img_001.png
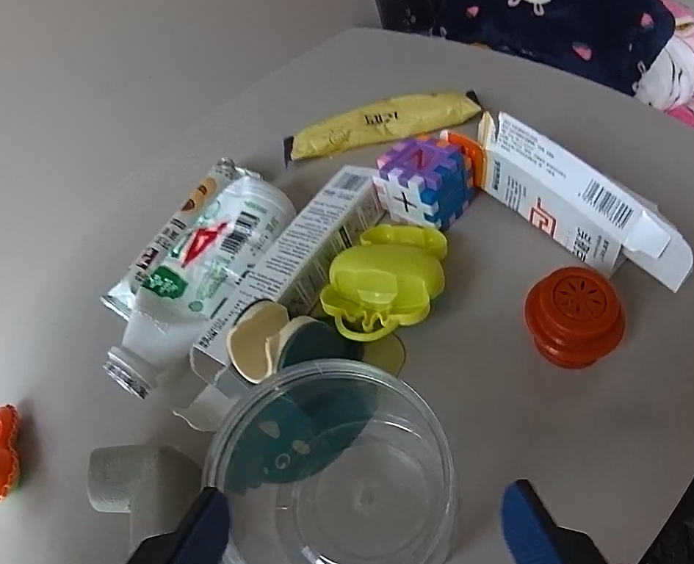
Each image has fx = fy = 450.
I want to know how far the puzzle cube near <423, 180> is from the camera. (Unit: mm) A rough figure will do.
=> 224
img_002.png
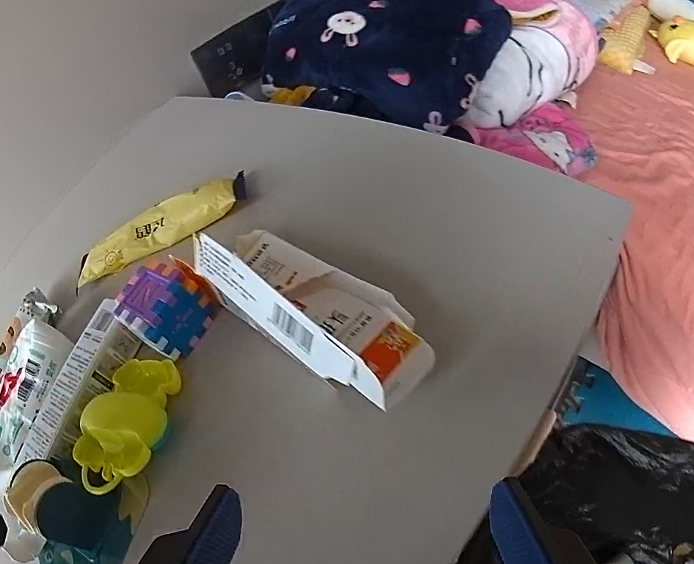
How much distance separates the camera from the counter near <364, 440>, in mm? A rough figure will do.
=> 192
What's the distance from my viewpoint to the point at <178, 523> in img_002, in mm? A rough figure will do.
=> 186
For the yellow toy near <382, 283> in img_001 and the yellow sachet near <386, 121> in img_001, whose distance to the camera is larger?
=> yellow sachet
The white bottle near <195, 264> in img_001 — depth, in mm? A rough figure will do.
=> 250
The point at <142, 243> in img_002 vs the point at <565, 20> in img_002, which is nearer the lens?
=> point at <142, 243> in img_002
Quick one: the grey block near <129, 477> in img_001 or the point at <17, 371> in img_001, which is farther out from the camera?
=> point at <17, 371> in img_001
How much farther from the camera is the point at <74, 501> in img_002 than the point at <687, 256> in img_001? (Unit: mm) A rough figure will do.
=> 24
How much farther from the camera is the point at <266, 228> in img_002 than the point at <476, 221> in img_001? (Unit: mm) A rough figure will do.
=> 44
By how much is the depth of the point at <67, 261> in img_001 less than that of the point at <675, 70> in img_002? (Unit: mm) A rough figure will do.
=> 466
